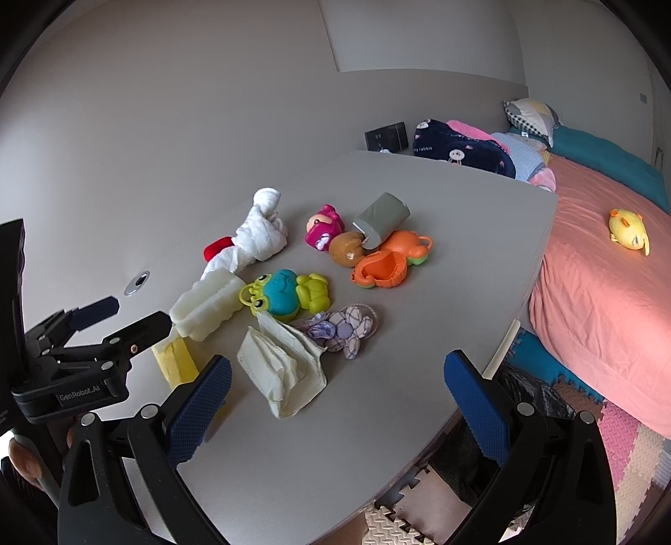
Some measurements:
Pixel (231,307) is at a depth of 24cm.
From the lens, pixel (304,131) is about 49cm away.
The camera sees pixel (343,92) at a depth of 50cm.
